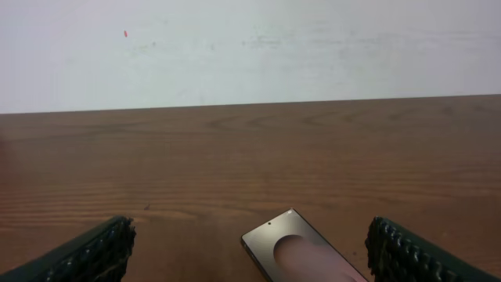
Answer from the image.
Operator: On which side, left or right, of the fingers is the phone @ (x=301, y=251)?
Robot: Easy: right.
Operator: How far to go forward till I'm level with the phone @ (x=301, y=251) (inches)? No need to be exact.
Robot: 4 in from the fingertips.
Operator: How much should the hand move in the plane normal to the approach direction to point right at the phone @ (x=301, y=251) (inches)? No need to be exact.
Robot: Shift 2 in to the right and 6 in down.
